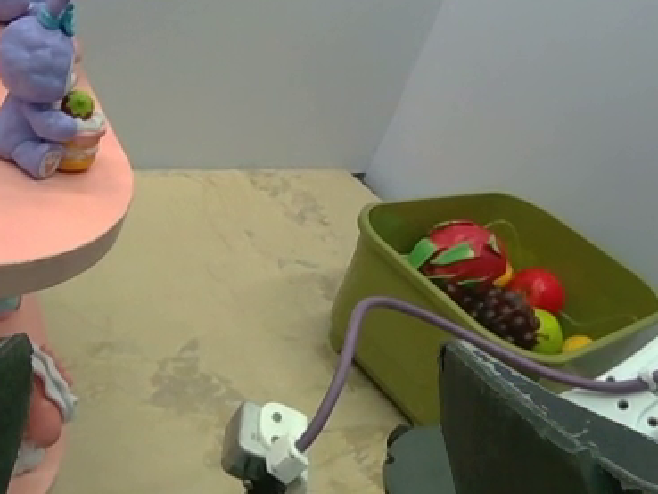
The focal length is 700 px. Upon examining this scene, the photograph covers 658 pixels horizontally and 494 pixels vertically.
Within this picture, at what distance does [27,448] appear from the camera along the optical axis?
1.095ft

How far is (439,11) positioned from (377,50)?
5.38 inches

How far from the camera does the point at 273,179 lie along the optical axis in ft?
3.869

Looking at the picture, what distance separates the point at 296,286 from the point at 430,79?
0.516m

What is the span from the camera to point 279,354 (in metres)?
0.804

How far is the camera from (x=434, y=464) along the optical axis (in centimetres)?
38.5

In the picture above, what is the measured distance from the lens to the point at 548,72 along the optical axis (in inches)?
42.23

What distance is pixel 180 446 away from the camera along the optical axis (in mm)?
639

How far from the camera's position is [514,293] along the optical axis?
89.7 cm

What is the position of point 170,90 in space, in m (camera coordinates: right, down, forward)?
(-0.231, -0.227, 0.988)

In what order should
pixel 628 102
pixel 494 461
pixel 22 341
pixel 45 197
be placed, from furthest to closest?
pixel 628 102 > pixel 45 197 > pixel 22 341 > pixel 494 461

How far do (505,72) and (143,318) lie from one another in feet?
2.320

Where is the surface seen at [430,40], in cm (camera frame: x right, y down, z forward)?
(17.7, -36.5, 123.9)

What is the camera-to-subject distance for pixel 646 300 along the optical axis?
927mm

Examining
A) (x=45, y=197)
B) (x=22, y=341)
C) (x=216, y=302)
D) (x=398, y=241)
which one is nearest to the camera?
(x=22, y=341)

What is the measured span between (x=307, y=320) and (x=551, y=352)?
1.021ft

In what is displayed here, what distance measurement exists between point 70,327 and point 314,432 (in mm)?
402

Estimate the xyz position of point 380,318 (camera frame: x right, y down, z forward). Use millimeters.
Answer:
(56, 79, 779)

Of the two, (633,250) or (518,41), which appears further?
(518,41)

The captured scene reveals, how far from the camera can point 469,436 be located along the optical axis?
0.127 meters

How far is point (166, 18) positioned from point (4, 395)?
87.3 centimetres

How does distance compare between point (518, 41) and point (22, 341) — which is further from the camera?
point (518, 41)

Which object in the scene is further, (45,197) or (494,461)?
(45,197)
